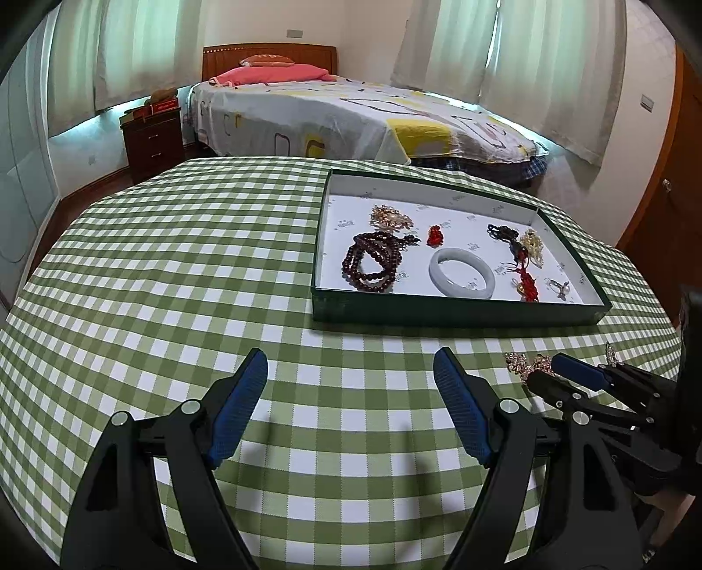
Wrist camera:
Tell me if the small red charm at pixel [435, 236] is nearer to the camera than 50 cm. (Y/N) Y
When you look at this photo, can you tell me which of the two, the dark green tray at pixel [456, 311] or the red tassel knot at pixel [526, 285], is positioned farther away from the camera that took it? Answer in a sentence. Seen from the camera, of the dark green tray at pixel [456, 311] and the red tassel knot at pixel [526, 285] the further one is the red tassel knot.
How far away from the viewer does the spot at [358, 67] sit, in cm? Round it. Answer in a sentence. Measured from the camera, the spot at [358, 67] is 199 cm away.
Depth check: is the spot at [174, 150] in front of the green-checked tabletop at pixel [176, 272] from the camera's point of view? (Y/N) N
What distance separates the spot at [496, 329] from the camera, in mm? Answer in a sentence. In this image, the depth of the spot at [496, 329] is roughly 211 mm.
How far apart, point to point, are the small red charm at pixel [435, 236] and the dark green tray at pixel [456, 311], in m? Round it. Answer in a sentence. The segment joining the small red charm at pixel [435, 236] and the dark green tray at pixel [456, 311] has a length of 0.12 m.
